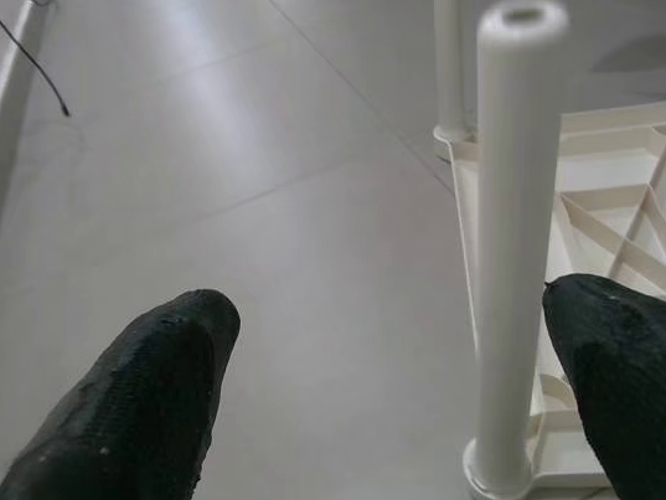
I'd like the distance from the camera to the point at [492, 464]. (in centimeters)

37.7cm

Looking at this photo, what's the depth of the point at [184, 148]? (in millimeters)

932mm

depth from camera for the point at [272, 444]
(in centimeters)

51.9cm

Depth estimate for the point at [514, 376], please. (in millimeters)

299mm

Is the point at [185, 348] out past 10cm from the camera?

no

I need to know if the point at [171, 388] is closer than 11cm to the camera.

yes

